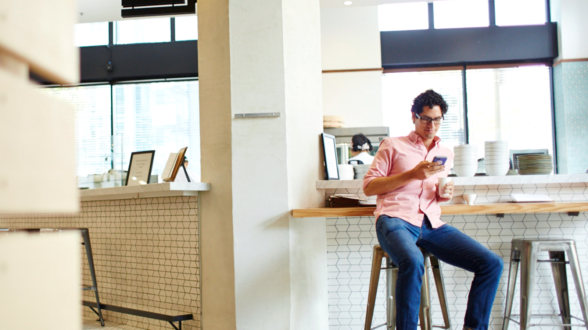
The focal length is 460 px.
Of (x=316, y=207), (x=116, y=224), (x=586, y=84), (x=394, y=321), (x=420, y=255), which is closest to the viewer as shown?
(x=420, y=255)

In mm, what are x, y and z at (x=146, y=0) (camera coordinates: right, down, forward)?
(-1295, -1438, 4051)

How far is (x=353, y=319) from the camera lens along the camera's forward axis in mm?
2984

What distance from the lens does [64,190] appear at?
49 centimetres

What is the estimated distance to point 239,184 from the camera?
2.75 metres

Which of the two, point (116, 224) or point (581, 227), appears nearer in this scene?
point (581, 227)

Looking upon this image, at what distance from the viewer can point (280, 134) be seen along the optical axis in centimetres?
273

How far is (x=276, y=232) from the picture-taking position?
107 inches

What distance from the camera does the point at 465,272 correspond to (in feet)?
9.68

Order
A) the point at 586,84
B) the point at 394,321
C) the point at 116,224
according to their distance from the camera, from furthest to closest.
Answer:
the point at 586,84
the point at 116,224
the point at 394,321

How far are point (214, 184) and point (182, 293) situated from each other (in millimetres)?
801

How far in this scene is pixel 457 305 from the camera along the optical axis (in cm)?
295

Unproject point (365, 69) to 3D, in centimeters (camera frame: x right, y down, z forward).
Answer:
(99, -133, 642)

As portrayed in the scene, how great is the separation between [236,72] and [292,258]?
3.81ft

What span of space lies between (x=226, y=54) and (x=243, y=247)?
1.19m

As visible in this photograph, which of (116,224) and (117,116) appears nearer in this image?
(116,224)

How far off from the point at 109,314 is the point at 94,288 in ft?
1.18

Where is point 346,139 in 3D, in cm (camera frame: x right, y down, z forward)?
(68, -32, 597)

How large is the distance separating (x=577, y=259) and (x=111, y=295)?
10.6 feet

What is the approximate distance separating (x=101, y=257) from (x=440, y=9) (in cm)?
557

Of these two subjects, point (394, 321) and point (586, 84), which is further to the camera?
point (586, 84)

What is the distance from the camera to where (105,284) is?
3695 mm

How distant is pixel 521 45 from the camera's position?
632 centimetres
